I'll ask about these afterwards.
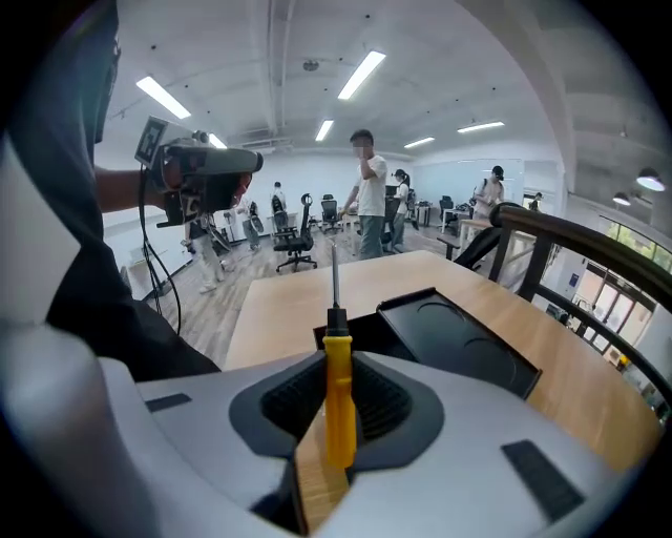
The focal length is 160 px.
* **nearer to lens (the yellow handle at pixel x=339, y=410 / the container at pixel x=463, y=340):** yellow handle
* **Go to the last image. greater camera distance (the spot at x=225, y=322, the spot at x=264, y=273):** spot at x=264, y=273
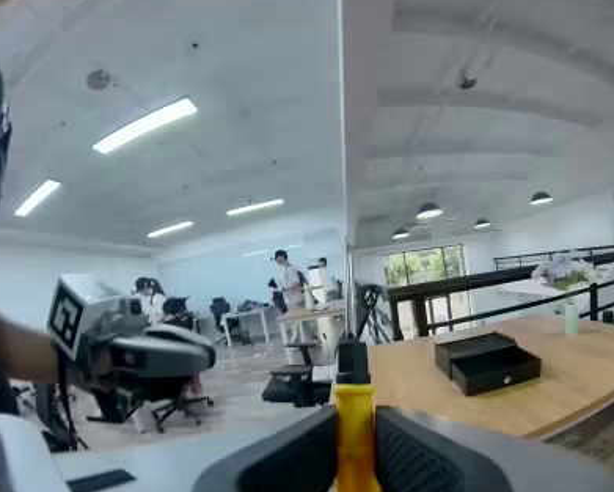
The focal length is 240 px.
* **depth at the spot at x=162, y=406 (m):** 2.1
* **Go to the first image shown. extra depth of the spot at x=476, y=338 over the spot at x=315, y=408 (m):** 0.1
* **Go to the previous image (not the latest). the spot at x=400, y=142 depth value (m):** 4.6
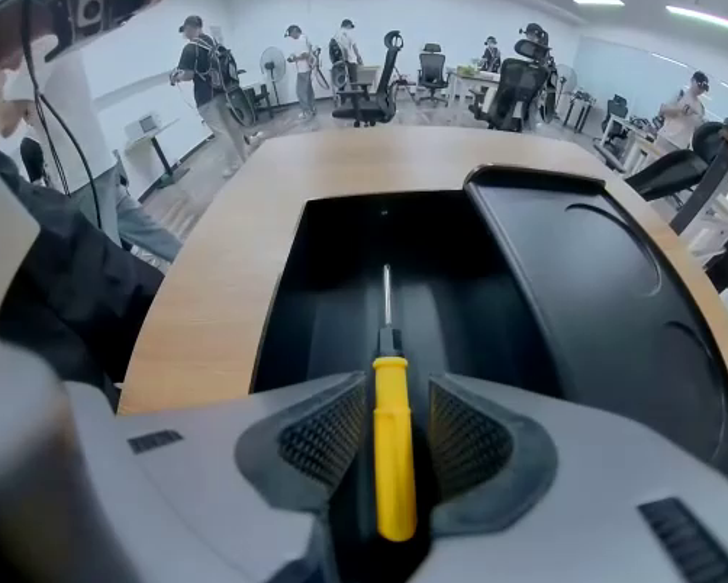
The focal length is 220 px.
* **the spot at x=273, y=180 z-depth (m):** 0.3
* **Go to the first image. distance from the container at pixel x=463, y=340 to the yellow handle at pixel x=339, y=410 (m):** 0.2
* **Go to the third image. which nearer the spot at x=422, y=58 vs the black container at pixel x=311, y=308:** black container at pixel x=311, y=308
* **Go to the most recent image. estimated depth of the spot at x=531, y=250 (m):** 0.1
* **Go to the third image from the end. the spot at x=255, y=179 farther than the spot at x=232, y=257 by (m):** 0.9
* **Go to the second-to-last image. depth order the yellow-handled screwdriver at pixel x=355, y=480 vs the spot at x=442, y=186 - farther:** spot at x=442, y=186
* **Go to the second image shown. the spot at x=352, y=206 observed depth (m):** 3.7
